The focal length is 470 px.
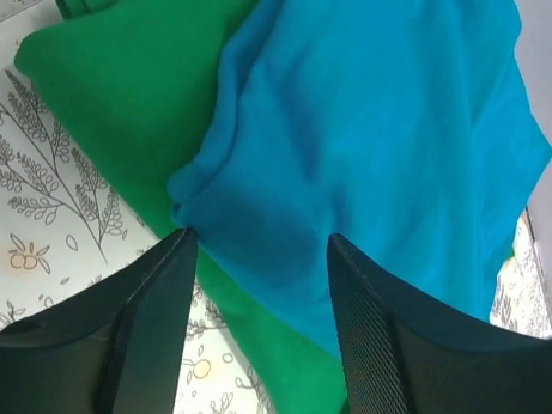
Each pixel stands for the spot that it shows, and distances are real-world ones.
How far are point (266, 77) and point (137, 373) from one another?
0.11 meters

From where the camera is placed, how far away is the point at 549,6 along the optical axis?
0.957ft

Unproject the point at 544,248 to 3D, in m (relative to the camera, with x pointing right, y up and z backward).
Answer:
(0.241, -0.037, -0.429)

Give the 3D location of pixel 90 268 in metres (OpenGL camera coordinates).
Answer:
(-0.071, -0.024, -0.179)

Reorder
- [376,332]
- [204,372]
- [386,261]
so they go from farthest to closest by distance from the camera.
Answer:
[204,372] > [386,261] > [376,332]

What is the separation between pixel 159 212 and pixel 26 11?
0.290 feet

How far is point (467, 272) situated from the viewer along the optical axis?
19.5 cm

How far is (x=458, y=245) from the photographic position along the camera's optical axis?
19.2cm

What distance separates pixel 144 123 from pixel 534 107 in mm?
304

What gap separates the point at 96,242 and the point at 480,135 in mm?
187

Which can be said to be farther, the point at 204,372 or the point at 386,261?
the point at 204,372

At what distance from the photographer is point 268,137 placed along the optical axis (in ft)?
0.52

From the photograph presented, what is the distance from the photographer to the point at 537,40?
0.31 meters

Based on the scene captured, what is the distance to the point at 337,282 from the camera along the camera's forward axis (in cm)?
12.5

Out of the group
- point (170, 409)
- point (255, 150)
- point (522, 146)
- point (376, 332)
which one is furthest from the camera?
point (522, 146)

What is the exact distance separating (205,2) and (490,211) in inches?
7.59

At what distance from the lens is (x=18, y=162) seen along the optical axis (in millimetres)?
157

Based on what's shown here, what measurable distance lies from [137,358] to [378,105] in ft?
0.43

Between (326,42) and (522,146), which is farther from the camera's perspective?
(522,146)

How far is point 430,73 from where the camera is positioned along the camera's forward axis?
192mm

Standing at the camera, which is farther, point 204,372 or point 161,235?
point 204,372

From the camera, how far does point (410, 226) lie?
0.18 meters

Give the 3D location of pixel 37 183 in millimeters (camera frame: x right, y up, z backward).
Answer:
(-84, 8, -162)
